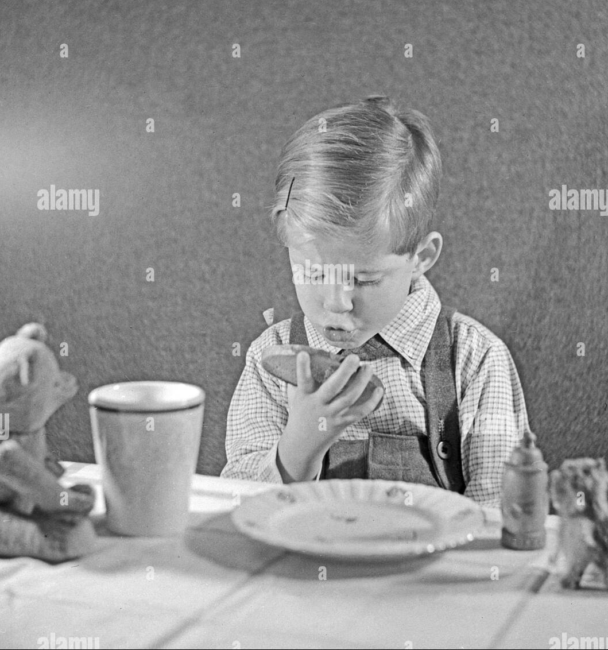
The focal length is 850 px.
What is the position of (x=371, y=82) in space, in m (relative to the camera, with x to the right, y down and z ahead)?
(0.08, -0.29, 0.99)

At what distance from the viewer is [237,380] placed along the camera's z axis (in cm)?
101

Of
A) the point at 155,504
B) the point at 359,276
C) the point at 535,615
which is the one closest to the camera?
the point at 535,615

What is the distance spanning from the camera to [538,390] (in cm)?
101

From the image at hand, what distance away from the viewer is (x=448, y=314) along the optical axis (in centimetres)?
102

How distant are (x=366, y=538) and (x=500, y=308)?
0.42 m

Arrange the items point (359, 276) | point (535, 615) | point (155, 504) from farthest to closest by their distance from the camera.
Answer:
point (359, 276), point (155, 504), point (535, 615)

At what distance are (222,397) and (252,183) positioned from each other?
26 centimetres

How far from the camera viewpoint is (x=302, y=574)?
2.20ft

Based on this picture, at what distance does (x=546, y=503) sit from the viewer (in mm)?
700

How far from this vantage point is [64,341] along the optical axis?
40.5 inches

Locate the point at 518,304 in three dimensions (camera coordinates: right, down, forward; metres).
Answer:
(0.26, -0.03, 1.02)

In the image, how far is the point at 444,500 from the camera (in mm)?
749

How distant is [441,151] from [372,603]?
54cm

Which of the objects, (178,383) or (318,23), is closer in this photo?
(178,383)

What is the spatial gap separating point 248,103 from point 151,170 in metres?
0.14

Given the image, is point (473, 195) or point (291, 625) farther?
point (473, 195)

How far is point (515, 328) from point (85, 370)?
1.70 feet

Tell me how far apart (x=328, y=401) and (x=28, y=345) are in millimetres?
326

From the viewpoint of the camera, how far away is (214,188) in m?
1.02

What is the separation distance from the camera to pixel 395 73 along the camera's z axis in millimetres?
991

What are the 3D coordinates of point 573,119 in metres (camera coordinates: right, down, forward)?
(0.31, -0.24, 0.97)

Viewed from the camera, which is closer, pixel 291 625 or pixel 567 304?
pixel 291 625
